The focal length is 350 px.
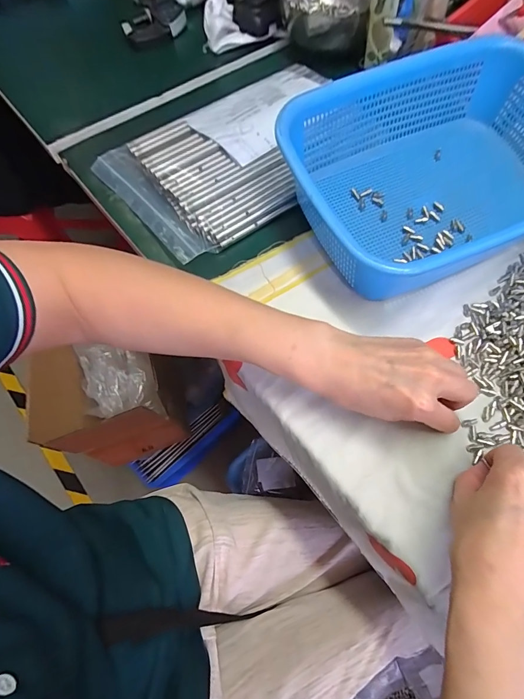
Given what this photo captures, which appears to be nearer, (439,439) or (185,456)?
(439,439)

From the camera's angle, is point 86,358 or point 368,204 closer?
point 368,204

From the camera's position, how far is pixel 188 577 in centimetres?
37.4

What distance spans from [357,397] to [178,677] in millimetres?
319

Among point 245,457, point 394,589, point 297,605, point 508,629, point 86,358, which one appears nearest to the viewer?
point 508,629

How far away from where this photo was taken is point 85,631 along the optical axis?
9.64 inches

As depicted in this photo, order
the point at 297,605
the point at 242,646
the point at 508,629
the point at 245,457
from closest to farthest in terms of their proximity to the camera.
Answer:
the point at 508,629
the point at 242,646
the point at 297,605
the point at 245,457

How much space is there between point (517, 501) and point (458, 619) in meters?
0.07

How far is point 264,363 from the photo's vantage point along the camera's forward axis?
260 millimetres

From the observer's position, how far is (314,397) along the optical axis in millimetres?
298

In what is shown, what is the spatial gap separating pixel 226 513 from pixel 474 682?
13.03 inches

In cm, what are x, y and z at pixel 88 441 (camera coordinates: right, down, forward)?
(-32.9, 19.1, 71.0)

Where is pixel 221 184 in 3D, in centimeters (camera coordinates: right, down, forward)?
(-3.7, -16.3, 41.6)

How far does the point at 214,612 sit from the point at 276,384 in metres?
0.28

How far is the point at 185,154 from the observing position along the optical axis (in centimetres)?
43.2

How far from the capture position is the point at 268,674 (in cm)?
32.5

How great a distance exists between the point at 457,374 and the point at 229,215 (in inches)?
10.98

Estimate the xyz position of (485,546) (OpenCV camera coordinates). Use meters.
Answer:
(0.130, 0.116, 0.175)

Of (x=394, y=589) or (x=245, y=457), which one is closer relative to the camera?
(x=394, y=589)

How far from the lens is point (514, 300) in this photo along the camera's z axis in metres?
0.32

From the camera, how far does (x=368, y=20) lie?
1.551 feet

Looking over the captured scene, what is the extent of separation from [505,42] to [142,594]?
2.090ft

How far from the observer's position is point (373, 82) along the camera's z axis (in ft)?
1.21
